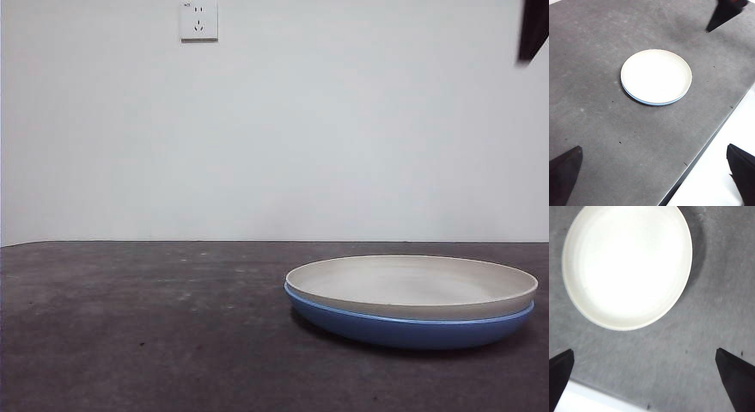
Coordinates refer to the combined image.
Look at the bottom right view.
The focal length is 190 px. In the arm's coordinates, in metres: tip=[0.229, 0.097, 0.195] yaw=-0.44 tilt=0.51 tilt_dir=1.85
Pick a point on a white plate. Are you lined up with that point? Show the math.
White plate: pixel (627, 264)
Where the gripper would land: (684, 329)
Gap right in the picture ≈ -0.089 m
Gap up in the picture ≈ 0.101 m
Picture right, in the arm's axes = (cos(yaw), sin(yaw)) = (cos(-0.44), sin(-0.44)) = (0.905, -0.426)
Picture up, in the arm's axes = (-sin(yaw), cos(yaw)) = (0.426, 0.905)
Move = gap right × picture right + gap up × picture up = -0.089 × (0.905, -0.426) + 0.101 × (0.426, 0.905) = (-0.038, 0.129) m
Target = tip + move = (0.229, 0.097) + (-0.038, 0.129) = (0.191, 0.226) m
Length of the move = √((-0.038)² + 0.129²) = 0.134 m
Lined up (within 0.02 m)? 0.134 ≥ 0.02, so no
